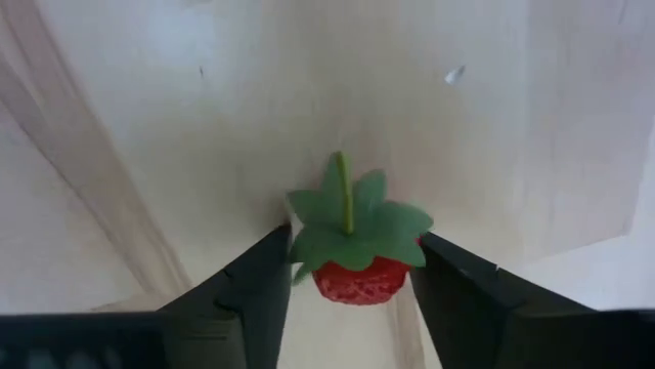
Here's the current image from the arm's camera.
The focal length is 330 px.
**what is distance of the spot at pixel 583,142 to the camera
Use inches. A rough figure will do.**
Around 4 inches.

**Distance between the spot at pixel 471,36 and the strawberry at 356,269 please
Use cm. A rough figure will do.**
About 7 centimeters, straight-line.

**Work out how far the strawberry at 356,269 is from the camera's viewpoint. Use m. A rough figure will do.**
I'd say 0.09 meters.

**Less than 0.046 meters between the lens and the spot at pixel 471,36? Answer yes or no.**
no

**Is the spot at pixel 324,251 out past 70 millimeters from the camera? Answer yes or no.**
yes

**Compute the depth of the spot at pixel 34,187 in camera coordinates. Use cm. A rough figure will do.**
Close to 9 centimeters.

